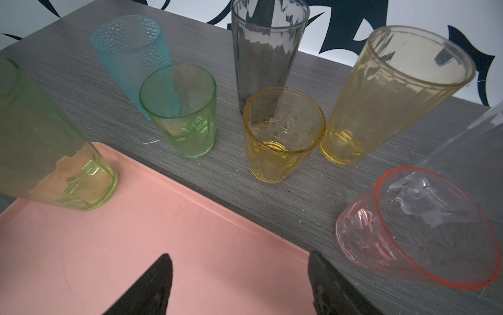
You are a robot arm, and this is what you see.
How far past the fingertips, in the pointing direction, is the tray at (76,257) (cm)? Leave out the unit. 6.7
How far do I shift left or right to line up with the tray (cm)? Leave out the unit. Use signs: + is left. 18.0
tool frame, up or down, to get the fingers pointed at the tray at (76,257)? down
